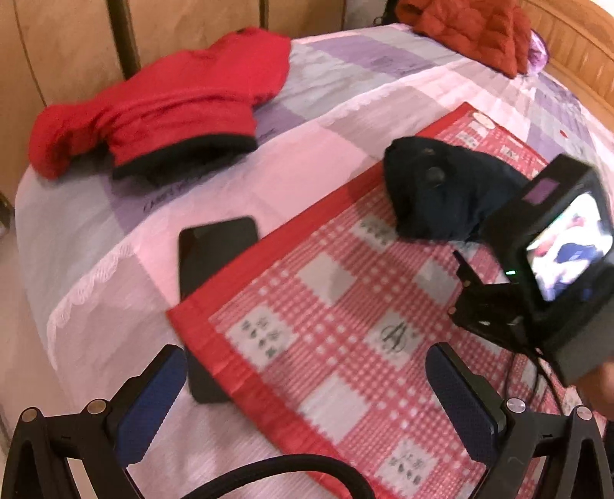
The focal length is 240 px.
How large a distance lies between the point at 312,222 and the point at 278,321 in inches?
3.83

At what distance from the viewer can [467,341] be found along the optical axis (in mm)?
177

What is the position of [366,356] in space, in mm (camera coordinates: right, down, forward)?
(46, 81, 174)

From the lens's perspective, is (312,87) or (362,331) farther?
(312,87)

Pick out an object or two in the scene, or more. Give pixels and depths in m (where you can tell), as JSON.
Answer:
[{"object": "red checked mat", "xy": [345, 346], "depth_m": 0.179}, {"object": "black phone", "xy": [215, 261], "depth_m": 0.209}, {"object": "red jacket", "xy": [165, 104]}]

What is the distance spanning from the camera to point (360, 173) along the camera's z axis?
268mm

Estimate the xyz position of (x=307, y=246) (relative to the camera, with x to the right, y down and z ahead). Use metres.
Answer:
(0.001, -0.004, 0.219)

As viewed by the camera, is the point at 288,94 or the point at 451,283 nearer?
the point at 451,283

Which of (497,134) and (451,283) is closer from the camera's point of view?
(451,283)

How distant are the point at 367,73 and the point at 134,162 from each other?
1.461ft

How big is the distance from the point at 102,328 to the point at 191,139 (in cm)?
20.9

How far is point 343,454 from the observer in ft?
0.445

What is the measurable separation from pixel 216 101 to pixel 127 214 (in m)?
0.168

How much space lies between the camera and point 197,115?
223 millimetres

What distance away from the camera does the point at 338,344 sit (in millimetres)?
179

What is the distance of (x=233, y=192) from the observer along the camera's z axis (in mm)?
249

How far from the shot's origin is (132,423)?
0.165ft

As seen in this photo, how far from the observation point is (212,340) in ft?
0.576
